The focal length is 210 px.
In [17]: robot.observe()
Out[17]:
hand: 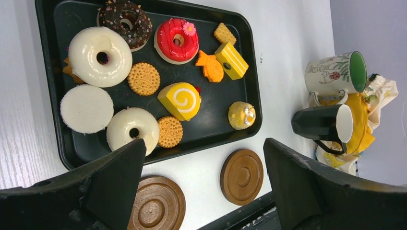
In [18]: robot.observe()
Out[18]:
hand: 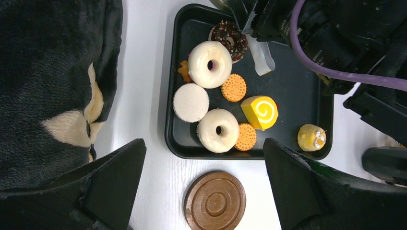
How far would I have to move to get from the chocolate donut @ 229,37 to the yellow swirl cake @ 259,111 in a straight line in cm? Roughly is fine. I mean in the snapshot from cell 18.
about 13 centimetres

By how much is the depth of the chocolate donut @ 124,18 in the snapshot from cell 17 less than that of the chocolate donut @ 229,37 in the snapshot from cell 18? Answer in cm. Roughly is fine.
7 centimetres

